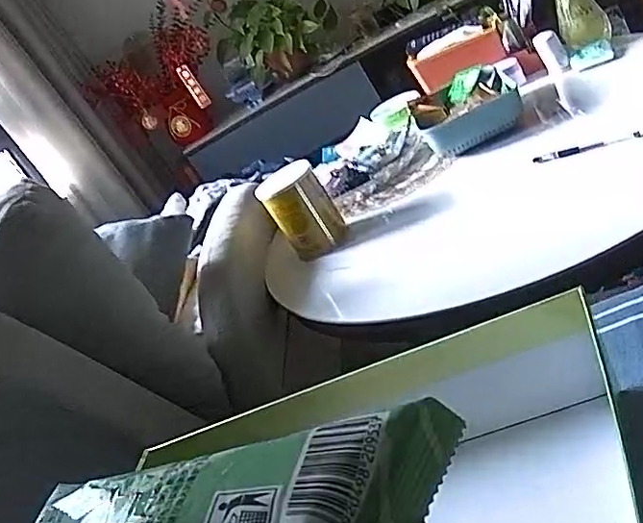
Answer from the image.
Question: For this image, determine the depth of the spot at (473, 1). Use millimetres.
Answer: 2064mm.

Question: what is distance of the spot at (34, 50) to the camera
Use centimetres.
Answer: The spot at (34, 50) sits about 217.0cm away.

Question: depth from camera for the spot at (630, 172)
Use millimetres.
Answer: Somewhere near 697mm.

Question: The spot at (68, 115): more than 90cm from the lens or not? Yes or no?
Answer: yes

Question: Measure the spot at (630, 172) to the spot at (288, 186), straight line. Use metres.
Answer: Somewhere around 0.419m.

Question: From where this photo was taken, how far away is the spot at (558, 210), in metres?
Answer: It's 0.708m away.

